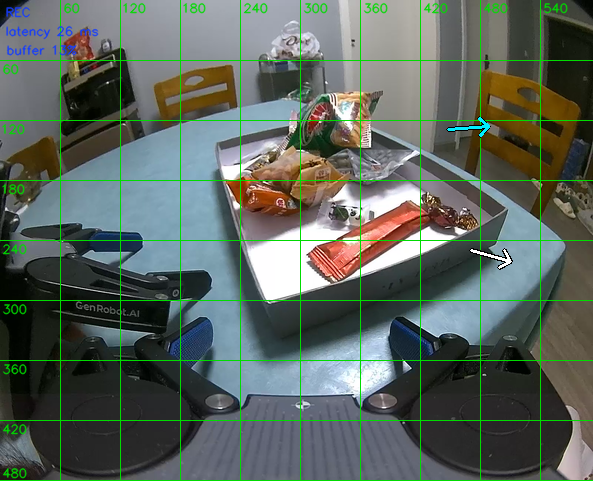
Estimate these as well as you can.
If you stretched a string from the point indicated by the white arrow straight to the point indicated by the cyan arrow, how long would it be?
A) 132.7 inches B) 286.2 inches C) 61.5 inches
A)
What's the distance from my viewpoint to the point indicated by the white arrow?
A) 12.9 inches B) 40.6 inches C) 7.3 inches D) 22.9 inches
C)
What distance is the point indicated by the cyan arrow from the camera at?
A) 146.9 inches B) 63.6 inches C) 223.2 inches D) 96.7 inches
D)
